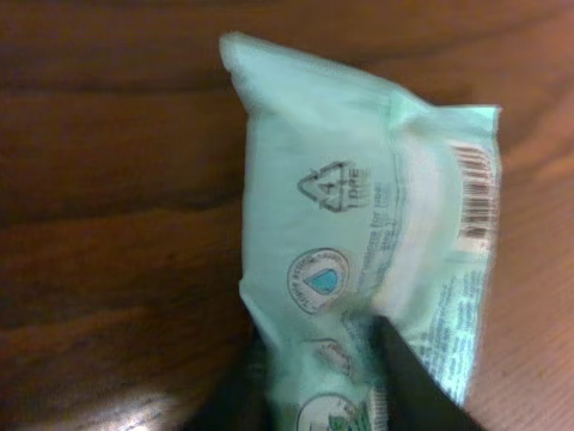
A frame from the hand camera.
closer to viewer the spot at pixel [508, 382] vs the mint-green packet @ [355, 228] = The mint-green packet @ [355, 228].
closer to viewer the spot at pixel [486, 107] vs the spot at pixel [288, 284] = The spot at pixel [288, 284].
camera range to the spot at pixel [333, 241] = 7.8 cm.
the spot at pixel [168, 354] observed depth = 9.4 cm.
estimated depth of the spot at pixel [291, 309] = 7.9 cm.
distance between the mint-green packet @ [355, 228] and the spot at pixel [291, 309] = 2.1 cm.
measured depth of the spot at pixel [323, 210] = 7.8 cm.
